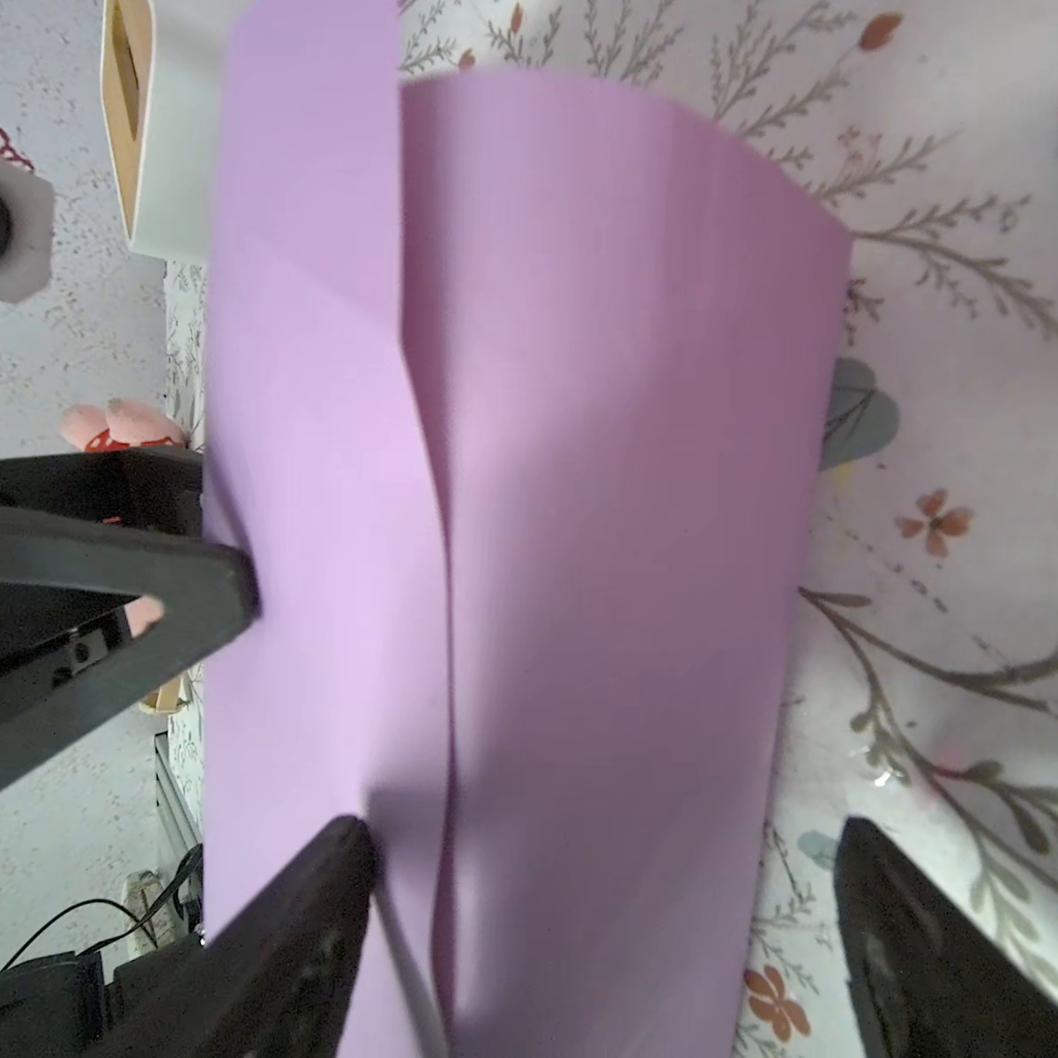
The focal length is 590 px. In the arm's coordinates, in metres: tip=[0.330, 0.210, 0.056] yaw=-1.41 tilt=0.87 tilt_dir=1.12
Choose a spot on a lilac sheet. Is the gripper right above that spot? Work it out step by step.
Lilac sheet: pixel (590, 420)
Spot straight below the gripper: (608, 856)
Gap right in the image ≈ 0.015 m (measured parallel to the ground, though from here the point appears left of the landing spot)
Gap up in the image ≈ 0.062 m
Image right, in the arm's axes = (cos(yaw), sin(yaw)) = (cos(-1.41), sin(-1.41)) = (0.160, -0.987)
Image up, in the arm's axes = (-sin(yaw), cos(yaw)) = (0.987, 0.160)
Move = gap right × image right + gap up × image up = 0.015 × (0.160, -0.987) + 0.062 × (0.987, 0.160) = (0.064, -0.005) m
New position = tip + move = (0.330, 0.210) + (0.064, -0.005) = (0.394, 0.205) m
Distance to move = √(0.064² + (-0.005)²) = 0.064 m
Lined up (within 0.02 m)? 0.064 ≥ 0.02, so no
